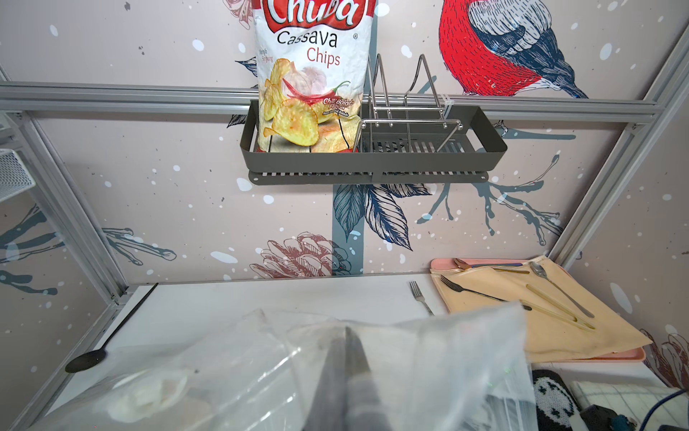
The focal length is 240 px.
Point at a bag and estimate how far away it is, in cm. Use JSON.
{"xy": [312, 35], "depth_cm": 29.3}
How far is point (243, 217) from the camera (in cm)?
58.2
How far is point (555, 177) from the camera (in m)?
0.613
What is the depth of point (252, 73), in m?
0.434
